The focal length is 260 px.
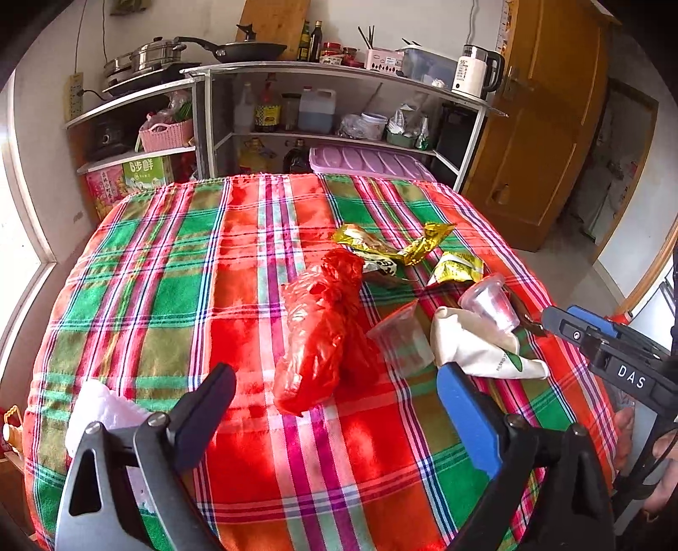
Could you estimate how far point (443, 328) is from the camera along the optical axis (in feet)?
0.516

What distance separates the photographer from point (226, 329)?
173 mm

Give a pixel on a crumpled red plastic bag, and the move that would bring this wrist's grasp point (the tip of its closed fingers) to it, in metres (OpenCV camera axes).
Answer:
(322,331), offset (-0.006, -0.014, 0.004)

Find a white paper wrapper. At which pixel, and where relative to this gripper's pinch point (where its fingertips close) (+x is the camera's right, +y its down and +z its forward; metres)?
(479,348), offset (0.089, 0.000, 0.010)

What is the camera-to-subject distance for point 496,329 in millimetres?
167

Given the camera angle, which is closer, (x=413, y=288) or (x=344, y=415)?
(x=344, y=415)

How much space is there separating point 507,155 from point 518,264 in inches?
40.74

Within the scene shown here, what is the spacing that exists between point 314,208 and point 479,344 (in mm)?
226

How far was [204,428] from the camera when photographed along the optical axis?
0.249ft

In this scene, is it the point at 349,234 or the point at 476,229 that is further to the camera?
the point at 476,229

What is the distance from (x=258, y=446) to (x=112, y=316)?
0.165 m

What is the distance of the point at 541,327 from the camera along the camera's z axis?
15.4 cm

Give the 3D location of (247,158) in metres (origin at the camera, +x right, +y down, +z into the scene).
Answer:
(-0.422, -0.640, 1.089)

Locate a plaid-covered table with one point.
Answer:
(178, 263)

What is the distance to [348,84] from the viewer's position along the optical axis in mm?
954

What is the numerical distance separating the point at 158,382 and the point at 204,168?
0.922 meters

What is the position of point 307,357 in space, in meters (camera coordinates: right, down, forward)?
(-0.014, 0.033, 0.126)

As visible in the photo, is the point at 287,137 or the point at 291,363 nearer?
the point at 291,363

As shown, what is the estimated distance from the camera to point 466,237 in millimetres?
310

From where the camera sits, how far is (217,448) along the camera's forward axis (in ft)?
0.393
